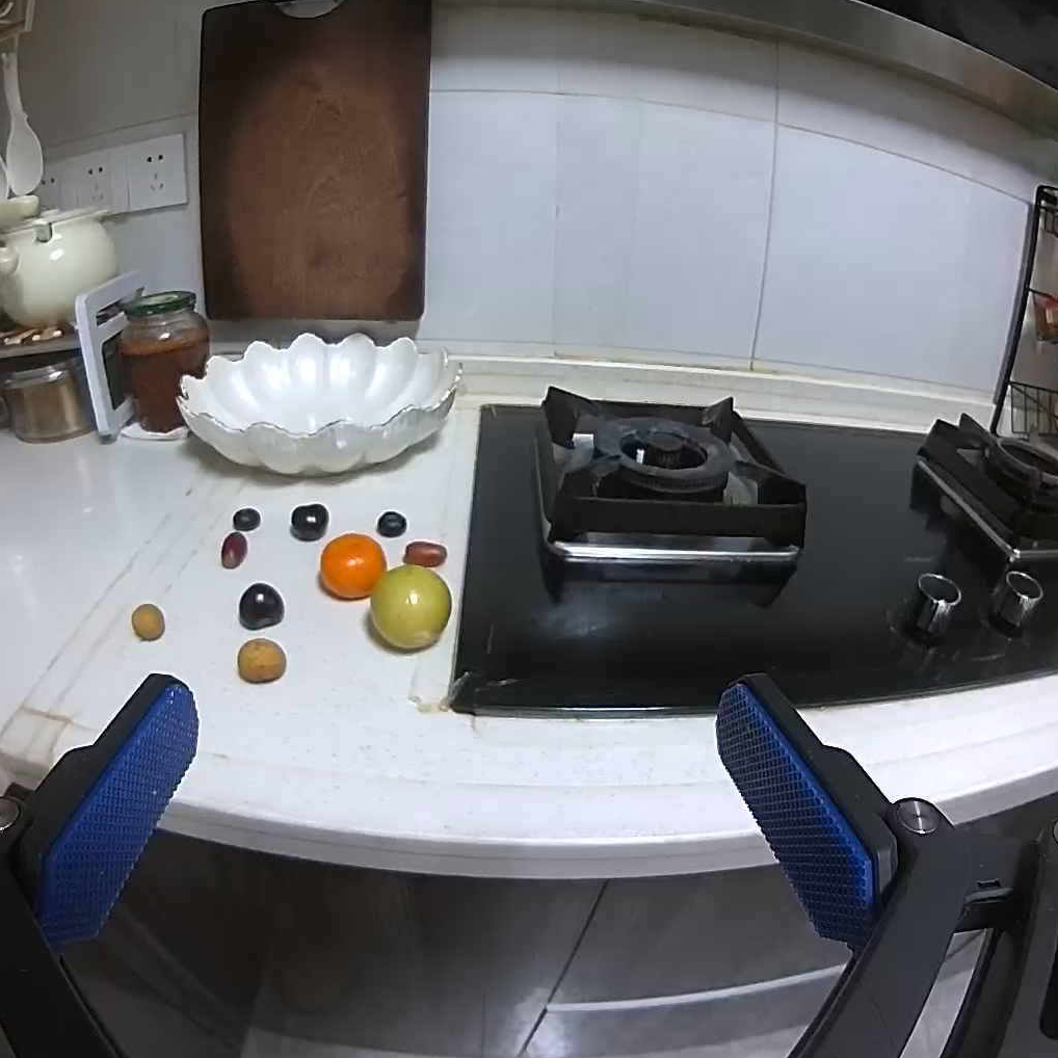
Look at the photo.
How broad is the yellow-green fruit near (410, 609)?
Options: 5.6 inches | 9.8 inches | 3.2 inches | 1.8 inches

1.8 inches

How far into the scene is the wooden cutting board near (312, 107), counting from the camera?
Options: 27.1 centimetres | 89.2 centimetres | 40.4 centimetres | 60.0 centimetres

60.0 centimetres

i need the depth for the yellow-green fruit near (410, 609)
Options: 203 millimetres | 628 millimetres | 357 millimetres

357 millimetres

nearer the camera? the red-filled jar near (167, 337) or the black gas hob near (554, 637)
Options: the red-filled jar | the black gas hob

the black gas hob

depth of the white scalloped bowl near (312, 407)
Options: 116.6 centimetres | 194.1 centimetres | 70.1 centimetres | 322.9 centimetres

70.1 centimetres

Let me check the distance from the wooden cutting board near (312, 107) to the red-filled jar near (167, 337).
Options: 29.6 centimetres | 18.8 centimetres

29.6 centimetres

